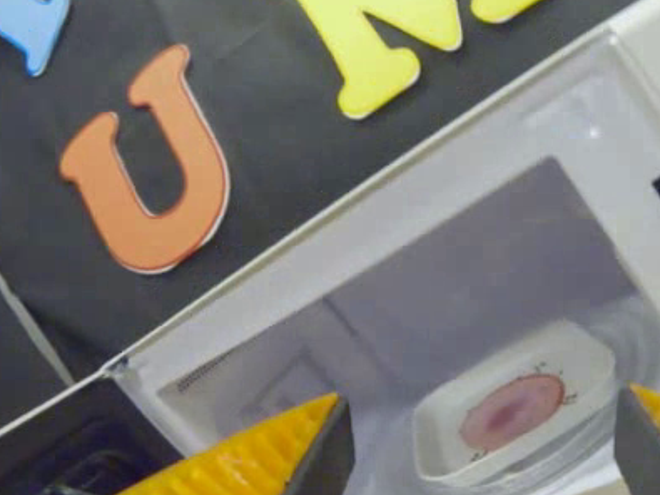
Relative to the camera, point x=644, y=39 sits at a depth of 13.1 cm.
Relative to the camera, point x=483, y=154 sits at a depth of 18.7 cm.
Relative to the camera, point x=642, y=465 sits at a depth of 11.1 cm.
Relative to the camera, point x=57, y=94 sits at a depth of 73.6 cm.
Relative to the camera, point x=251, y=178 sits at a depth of 67.4 cm.
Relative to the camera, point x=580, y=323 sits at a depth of 37.0 cm.
